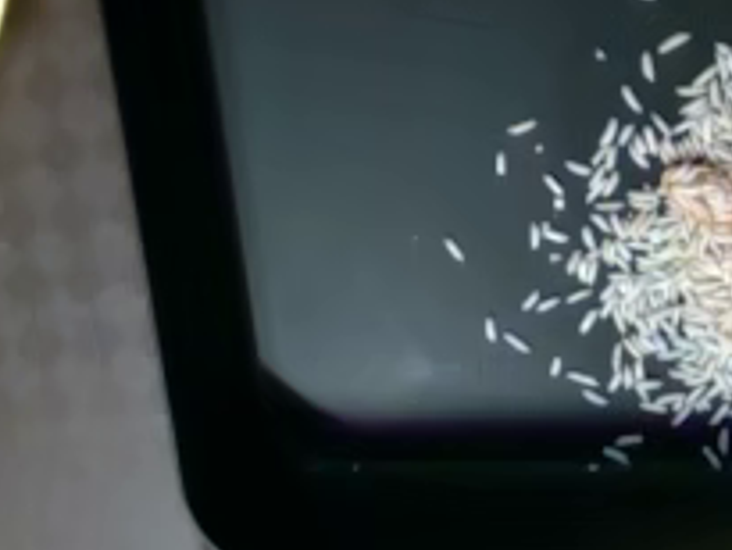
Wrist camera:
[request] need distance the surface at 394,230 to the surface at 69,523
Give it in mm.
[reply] 132 mm.
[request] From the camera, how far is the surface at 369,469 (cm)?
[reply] 31.2 cm.
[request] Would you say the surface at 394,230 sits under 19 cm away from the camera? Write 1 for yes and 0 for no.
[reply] 0
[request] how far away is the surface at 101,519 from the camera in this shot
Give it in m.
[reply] 0.331 m.
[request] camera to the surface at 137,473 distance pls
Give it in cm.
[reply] 32.4 cm.
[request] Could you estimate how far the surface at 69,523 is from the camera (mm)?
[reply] 333 mm.
